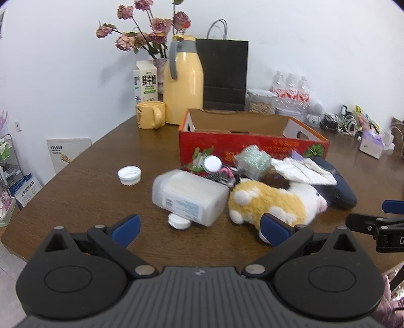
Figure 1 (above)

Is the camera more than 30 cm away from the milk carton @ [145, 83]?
yes
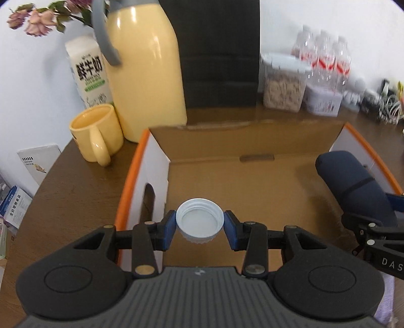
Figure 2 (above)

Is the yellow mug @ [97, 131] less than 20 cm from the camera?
no
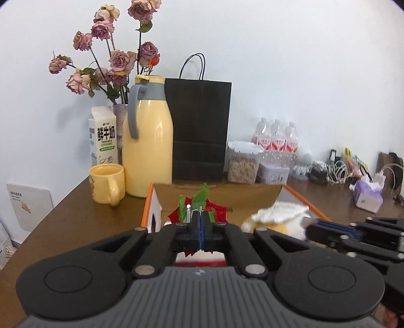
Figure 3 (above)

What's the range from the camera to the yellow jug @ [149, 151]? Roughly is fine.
45 cm
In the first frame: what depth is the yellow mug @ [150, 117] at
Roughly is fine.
57 cm
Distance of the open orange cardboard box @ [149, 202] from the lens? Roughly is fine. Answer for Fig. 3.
33 cm
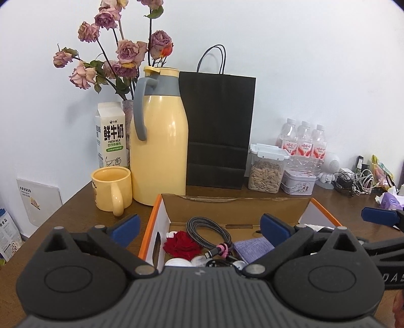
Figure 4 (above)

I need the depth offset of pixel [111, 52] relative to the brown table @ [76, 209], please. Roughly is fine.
17 cm
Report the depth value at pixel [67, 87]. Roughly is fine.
58 cm
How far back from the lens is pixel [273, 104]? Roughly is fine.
59 cm
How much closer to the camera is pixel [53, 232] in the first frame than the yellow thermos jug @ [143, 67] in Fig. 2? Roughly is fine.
18 cm
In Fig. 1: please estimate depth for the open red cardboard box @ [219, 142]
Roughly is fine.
35 cm
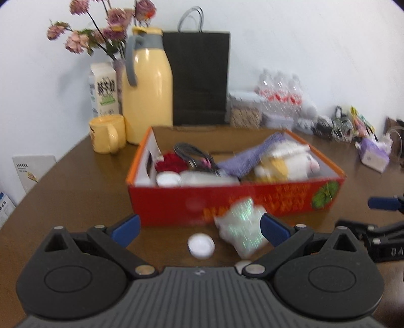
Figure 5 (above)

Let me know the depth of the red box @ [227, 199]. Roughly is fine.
23 cm
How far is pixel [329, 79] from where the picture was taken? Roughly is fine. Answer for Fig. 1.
70 cm
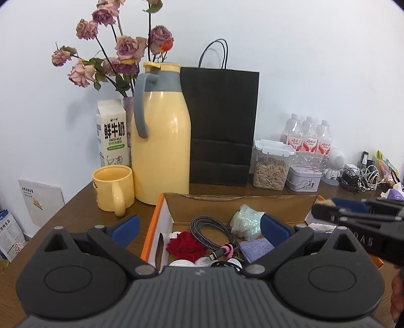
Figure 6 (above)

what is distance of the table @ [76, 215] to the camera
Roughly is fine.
35 cm
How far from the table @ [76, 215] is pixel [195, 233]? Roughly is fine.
28 cm
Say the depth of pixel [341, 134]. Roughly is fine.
59 cm
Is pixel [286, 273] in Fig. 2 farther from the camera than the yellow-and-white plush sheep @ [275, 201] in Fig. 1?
no
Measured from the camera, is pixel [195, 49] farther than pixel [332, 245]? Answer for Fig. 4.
yes
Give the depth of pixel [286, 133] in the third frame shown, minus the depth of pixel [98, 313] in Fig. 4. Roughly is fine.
66 cm
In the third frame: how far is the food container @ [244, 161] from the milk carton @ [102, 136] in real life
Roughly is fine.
45 cm
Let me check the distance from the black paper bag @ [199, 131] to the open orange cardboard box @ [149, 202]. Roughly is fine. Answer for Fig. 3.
33 cm
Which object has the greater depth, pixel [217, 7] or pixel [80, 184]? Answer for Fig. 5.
pixel [217, 7]
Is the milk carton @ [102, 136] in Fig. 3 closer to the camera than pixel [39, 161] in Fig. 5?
yes
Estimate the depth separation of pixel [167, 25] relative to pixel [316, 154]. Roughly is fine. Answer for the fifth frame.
21 cm
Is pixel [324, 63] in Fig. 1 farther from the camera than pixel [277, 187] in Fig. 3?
yes
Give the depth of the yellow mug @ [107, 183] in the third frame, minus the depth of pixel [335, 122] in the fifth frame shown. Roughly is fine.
-27 cm
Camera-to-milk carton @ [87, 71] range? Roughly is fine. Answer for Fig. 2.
32 cm
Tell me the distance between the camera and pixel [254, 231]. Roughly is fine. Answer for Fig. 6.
30 cm
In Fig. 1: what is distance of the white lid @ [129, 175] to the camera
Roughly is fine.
31 cm
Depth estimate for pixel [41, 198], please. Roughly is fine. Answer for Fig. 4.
76 cm
